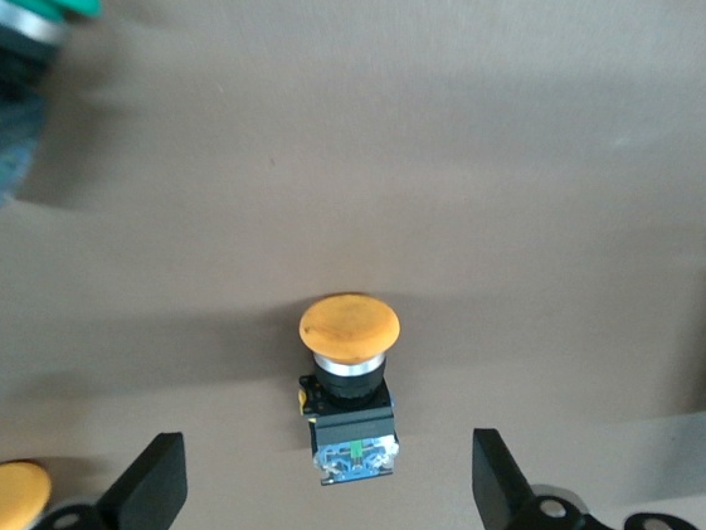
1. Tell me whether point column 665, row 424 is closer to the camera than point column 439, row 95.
no
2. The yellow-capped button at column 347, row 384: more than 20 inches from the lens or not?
no
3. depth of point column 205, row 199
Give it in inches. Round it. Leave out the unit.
7
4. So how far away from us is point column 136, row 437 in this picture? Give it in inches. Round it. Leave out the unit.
9
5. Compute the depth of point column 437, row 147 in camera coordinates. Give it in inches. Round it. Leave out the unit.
7
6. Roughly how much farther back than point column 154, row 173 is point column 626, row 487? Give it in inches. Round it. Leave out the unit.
5
